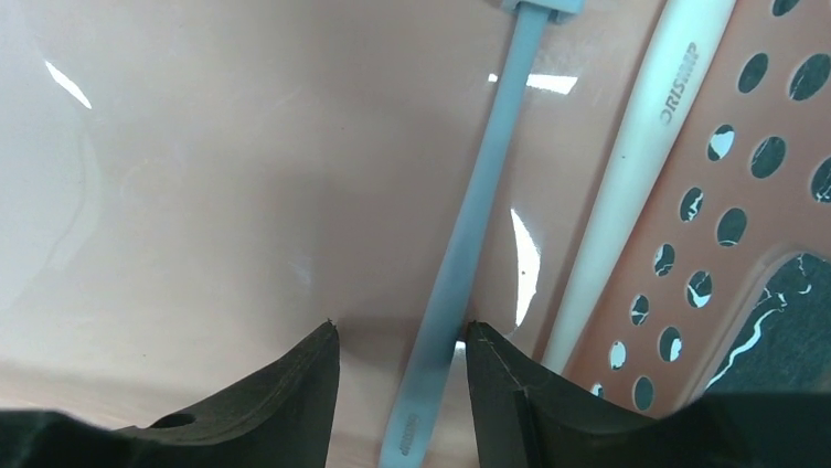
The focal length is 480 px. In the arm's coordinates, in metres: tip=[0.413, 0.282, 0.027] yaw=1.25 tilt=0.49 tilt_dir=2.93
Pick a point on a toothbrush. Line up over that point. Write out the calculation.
Toothbrush: at (409, 429)
Where the gripper would land: (384, 324)
Gap right in the image ≈ 0.008 m
Gap up in the image ≈ -0.040 m
Image right, in the arm's axes = (cos(yaw), sin(yaw)) = (cos(1.25), sin(1.25)) = (0.315, 0.949)
Image up, in the arm's axes = (-sin(yaw), cos(yaw)) = (-0.949, 0.315)
Move = gap right × image right + gap up × image up = 0.008 × (0.315, 0.949) + (-0.040) × (-0.949, 0.315) = (0.040, -0.005) m
Target = tip + move = (0.413, 0.282) + (0.040, -0.005) = (0.453, 0.277) m
Distance to move = √(0.040² + (-0.005)²) = 0.040 m
Lined up before the move (within 0.02 m)? 0.040 ≥ 0.02, so no
